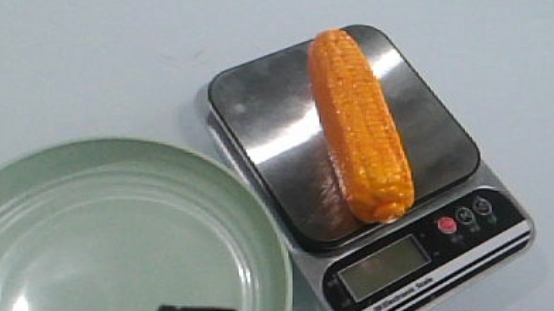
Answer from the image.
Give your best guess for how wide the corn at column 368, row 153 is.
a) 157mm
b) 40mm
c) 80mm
b
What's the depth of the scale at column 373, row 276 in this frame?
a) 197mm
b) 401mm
b
